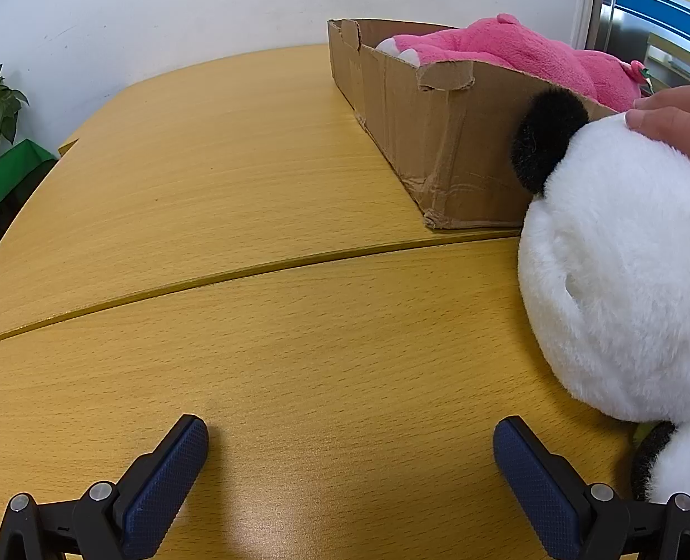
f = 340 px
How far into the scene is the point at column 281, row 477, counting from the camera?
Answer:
10.4 cm
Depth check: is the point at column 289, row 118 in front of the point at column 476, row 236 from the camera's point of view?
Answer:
No
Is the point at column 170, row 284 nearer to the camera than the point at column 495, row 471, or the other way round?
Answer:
The point at column 495, row 471
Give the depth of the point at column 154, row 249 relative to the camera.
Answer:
18.2 cm
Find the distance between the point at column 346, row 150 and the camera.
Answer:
24.6 cm
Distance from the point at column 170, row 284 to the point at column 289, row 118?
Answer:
20.9 cm
